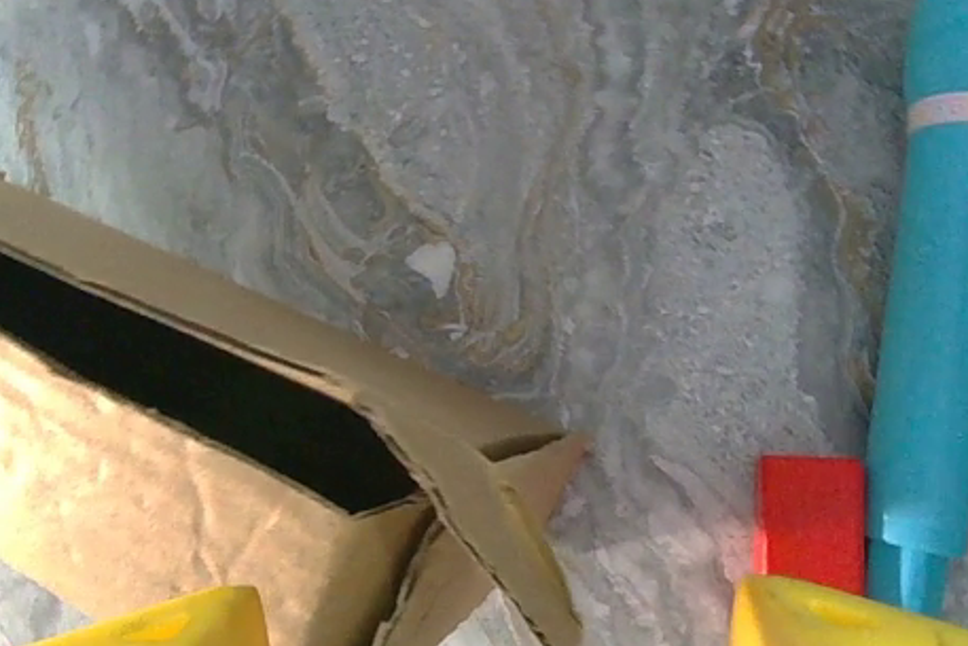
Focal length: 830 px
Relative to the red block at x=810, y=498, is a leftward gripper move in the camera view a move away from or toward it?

Away from.

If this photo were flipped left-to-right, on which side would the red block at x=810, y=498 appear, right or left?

Left.

